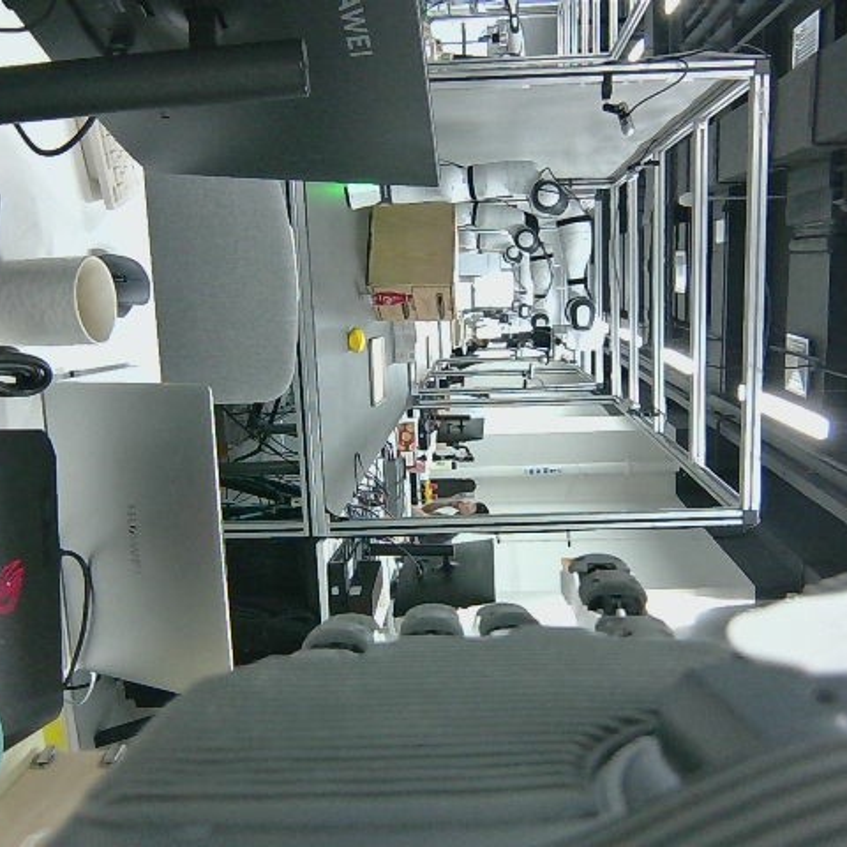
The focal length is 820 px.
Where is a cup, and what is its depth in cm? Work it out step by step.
Position in the image: (46, 300)
Endpoints: (52, 258), (52, 344)
Size in the image = 344 - 258 = 86 px
True size: about 8.0 cm
Depth = focal length * true size / size in the image = 820 * 8.0 / 86 = 76.3 cm
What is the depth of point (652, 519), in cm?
199.4
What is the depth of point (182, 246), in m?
1.185
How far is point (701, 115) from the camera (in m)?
2.426
